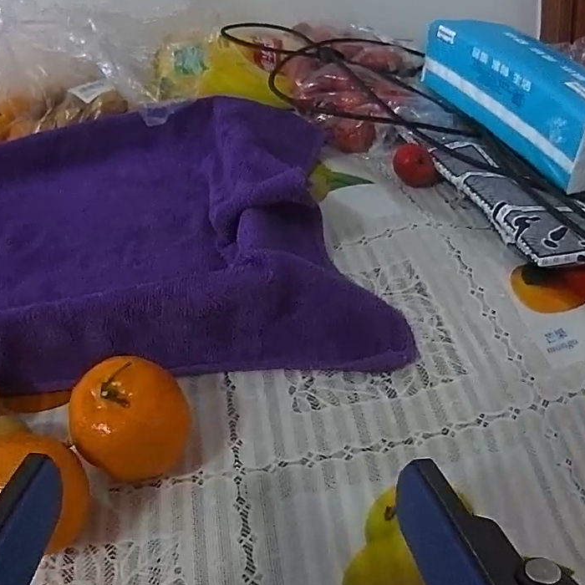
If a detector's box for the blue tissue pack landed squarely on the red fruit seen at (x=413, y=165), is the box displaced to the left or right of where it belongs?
Left.

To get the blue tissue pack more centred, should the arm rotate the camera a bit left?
No.

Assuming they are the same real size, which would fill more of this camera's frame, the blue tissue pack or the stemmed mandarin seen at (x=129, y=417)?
The stemmed mandarin.

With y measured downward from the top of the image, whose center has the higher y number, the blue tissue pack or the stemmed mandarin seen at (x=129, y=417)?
The stemmed mandarin.

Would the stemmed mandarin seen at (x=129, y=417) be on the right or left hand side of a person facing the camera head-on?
Right.

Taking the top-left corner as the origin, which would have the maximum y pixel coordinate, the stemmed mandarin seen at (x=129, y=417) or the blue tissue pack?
The stemmed mandarin.

